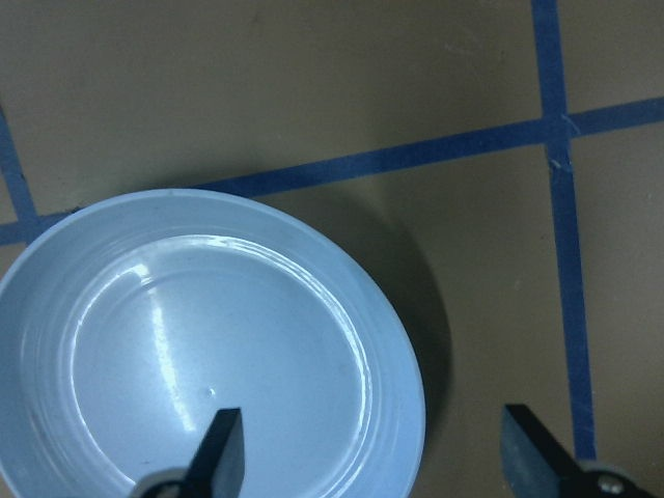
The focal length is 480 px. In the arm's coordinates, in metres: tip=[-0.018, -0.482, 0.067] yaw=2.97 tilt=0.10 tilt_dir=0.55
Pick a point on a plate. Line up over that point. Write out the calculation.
Plate: pixel (164, 308)
Going straight down, the gripper lands at: (370, 360)
Offset right in the image ≈ -0.095 m
Offset up in the image ≈ 0.023 m
Image right, in the arm's axes = (cos(yaw), sin(yaw)) = (cos(2.97), sin(2.97)) = (-0.985, 0.171)
Image up, in the arm's axes = (-sin(yaw), cos(yaw)) = (-0.171, -0.985)
Move = offset right × image right + offset up × image up = -0.095 × (-0.985, 0.171) + 0.023 × (-0.171, -0.985) = (0.090, -0.039) m
New position = tip + move = (-0.018, -0.482) + (0.090, -0.039) = (0.072, -0.521) m
Distance to move = √(0.090² + (-0.039)²) = 0.098 m
Lined up before the move (within 0.02 m)? 0.098 ≥ 0.02, so no
